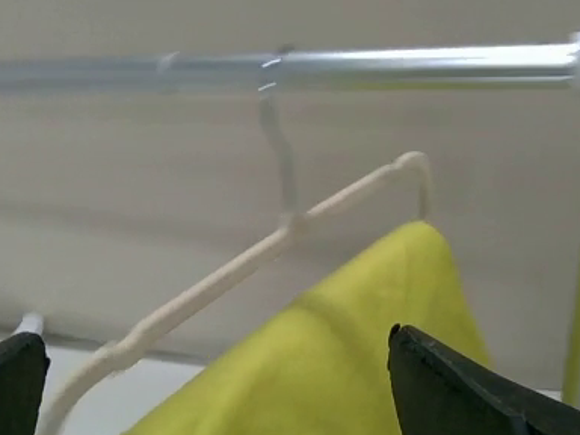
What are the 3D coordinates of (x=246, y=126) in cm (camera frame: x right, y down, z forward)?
(-4.2, -8.7, 58.0)

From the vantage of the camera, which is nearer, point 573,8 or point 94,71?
point 94,71

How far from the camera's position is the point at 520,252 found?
59.5 cm

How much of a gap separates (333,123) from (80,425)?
48.9 cm

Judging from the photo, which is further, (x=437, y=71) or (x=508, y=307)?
(x=508, y=307)

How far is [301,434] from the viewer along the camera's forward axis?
29.9 cm

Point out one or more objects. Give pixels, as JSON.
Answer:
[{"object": "cream-white hanger", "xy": [206, 298]}]

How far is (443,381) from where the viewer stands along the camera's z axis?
0.112 metres

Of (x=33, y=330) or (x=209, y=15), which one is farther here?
(x=33, y=330)

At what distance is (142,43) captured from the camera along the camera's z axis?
0.536m

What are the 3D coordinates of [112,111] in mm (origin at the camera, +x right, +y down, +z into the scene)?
(-181, -108, 604)

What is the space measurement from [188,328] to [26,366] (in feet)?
2.137

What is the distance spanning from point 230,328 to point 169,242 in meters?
0.141

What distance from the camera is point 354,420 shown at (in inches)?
12.70

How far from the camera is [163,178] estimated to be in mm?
639

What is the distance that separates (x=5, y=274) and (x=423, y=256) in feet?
2.089

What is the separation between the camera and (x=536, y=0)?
0.452m

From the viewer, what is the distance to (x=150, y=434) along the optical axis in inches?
9.67
